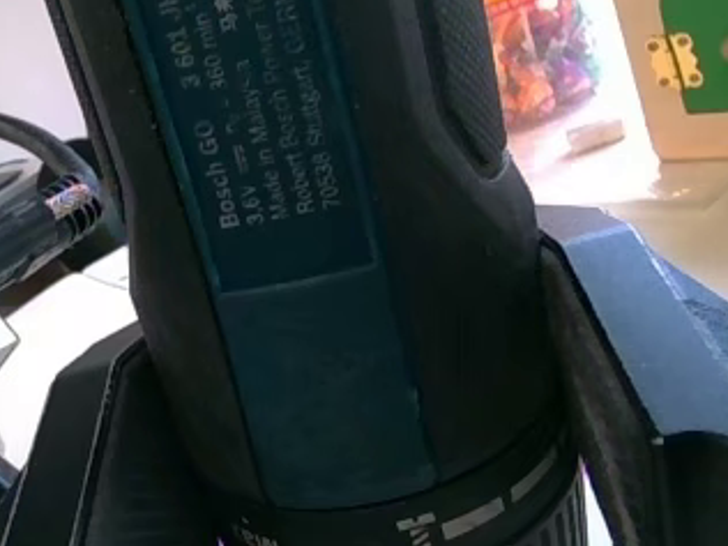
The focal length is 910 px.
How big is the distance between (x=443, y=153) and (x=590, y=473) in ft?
0.105

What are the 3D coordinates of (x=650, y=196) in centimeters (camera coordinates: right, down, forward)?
(13.7, -3.7, 44.7)

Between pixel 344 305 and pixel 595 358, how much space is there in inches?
0.75

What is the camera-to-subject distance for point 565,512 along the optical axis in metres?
0.086

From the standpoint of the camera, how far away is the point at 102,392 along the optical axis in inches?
2.93

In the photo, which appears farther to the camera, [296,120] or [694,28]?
[694,28]

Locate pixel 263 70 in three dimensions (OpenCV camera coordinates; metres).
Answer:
(-0.007, -0.014, 0.063)

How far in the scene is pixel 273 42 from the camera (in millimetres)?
63

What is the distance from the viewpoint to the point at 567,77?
54.4 centimetres

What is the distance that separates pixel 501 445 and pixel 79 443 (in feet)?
0.114

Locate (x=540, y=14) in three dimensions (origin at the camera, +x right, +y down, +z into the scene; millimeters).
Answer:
(100, -148, 527)

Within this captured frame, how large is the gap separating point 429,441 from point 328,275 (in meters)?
0.017

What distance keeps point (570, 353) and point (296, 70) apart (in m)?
0.033

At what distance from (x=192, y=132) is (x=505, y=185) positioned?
0.026m

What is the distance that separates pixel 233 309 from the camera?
0.229 feet

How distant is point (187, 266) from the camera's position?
6.9 centimetres

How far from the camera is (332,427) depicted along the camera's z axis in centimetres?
7.4

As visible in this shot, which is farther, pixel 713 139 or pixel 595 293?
pixel 713 139

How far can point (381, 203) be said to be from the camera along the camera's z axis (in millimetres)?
67

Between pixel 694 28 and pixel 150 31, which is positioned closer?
pixel 150 31

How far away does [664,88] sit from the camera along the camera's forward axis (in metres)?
0.448
